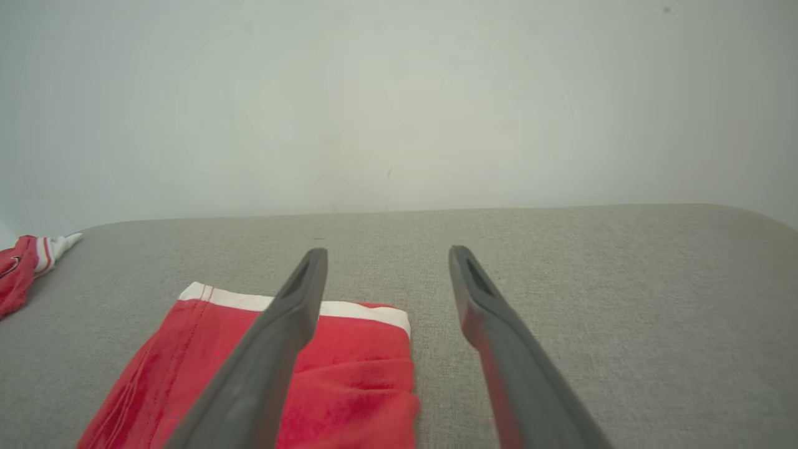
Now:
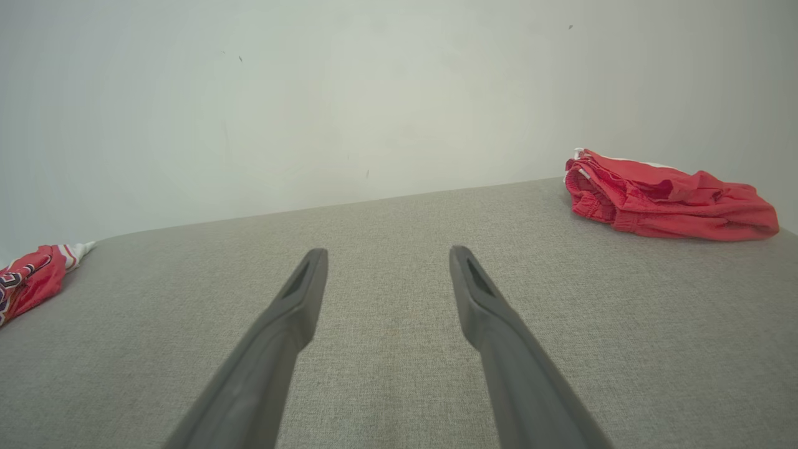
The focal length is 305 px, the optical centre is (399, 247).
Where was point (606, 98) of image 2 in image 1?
[698, 105]
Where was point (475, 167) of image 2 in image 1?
[519, 176]
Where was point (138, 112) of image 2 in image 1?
[136, 85]
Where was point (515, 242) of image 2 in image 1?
[585, 324]
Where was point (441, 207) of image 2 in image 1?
[478, 242]
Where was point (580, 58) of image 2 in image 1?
[673, 52]
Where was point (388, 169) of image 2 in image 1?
[414, 171]
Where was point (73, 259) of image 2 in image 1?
[48, 261]
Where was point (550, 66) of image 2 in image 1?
[632, 59]
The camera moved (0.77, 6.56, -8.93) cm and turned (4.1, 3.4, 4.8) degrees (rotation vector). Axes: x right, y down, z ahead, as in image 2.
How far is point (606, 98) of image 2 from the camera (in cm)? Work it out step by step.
Match in image 1: (698, 105)
Lens distortion: too large to triangulate
Depth ≈ 54.6 cm
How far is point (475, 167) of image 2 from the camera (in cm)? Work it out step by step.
Match in image 1: (519, 176)
Lens distortion: small
Without the rotation = (519, 176) rotated by (-4.1, -3.4, -4.8) degrees = (492, 191)
Shift in y = 191 - 167 = 24 px
Pixels from centre = 191 - 247 = -56 px
Depth = (focal length · move down - pixels from centre · move ahead) / shift = (305 · 6.56 - (-56) · (-8.93)) / 24 = (2000.8 - 500.08) / 24 = 1500.72 / 24 = 62.5 cm
